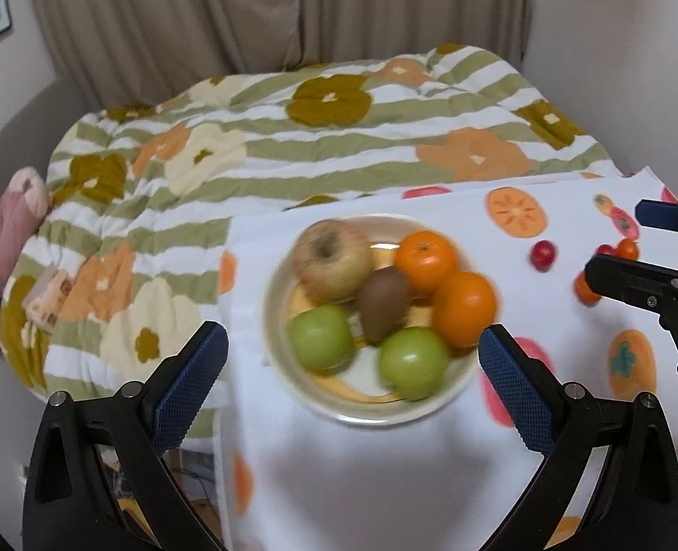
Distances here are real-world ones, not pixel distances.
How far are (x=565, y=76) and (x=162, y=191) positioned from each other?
4.839ft

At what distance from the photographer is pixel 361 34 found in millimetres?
945

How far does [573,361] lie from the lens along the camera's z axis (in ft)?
0.730

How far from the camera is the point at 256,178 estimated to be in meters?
0.674

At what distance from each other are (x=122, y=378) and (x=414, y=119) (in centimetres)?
90.1

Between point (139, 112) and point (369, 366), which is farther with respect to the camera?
point (139, 112)

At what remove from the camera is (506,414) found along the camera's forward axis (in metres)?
0.213

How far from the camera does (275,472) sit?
210 mm

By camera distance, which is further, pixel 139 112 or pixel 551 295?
pixel 139 112

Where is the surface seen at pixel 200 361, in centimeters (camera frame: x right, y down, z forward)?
(-4.6, 2.9, 9.2)

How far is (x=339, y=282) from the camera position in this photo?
237 millimetres

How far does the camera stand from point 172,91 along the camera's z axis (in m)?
1.036

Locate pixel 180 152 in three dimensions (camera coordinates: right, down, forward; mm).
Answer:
(-463, -339, 749)

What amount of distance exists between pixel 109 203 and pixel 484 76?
4.115 feet

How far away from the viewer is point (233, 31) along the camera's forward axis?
82.2cm

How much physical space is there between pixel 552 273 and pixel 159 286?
2.153ft

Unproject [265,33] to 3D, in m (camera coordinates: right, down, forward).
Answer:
(-0.273, -0.829, 0.801)

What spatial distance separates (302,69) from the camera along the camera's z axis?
0.966m

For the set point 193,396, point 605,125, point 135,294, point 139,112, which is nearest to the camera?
point 193,396

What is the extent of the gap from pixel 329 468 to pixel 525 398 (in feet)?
0.626

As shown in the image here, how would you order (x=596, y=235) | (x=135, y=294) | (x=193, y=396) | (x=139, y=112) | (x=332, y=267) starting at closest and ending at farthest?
(x=193, y=396) → (x=332, y=267) → (x=596, y=235) → (x=135, y=294) → (x=139, y=112)

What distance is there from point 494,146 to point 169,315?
81.4 centimetres
